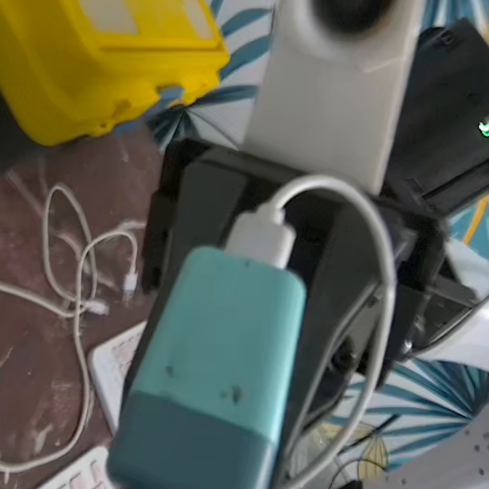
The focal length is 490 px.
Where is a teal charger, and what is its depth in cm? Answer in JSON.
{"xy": [194, 449], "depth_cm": 8.0}
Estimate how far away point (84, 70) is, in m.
0.263
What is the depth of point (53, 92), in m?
0.260
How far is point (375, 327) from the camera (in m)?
0.150
